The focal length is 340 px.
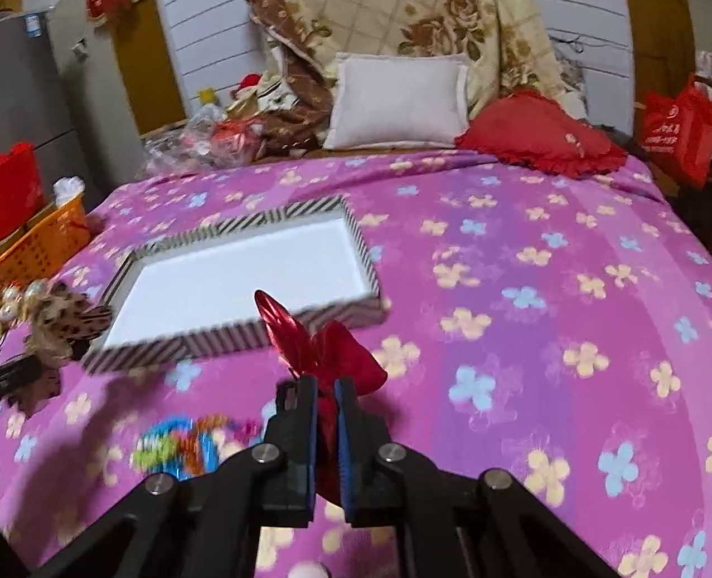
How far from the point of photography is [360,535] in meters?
0.164

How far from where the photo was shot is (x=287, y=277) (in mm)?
380

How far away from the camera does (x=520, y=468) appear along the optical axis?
0.182 metres

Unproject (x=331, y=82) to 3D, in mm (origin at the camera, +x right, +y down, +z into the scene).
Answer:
(-63, -666, 954)

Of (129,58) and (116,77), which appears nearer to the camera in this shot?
(129,58)

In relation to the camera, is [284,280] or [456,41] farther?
[456,41]

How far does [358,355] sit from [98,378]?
0.303m

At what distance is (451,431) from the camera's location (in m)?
0.214

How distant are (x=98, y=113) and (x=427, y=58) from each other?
164.0 centimetres

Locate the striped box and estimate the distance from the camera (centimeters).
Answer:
(235, 340), 28.4 centimeters

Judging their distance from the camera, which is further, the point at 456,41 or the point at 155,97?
the point at 155,97

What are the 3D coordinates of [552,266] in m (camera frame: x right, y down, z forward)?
(0.224, -0.026, 0.341)

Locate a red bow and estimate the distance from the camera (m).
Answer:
[330, 346], 0.173 m

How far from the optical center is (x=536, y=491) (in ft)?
0.544

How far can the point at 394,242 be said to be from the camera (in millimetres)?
416

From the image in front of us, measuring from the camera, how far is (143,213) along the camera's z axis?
676mm

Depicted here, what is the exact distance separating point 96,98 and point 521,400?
6.810 ft

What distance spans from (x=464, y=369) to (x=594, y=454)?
0.126 metres

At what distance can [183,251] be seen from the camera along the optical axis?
1.499 feet
